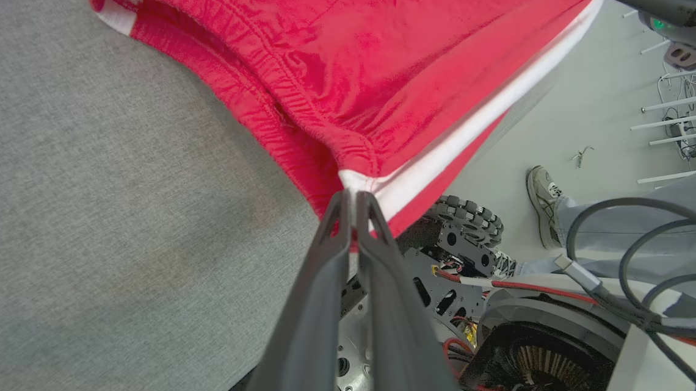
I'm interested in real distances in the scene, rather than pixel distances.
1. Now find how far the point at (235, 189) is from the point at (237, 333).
0.09 m
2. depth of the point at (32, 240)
0.14 m
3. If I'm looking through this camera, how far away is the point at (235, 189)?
0.19 m
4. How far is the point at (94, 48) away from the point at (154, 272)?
0.12 m
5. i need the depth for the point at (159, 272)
0.17 m
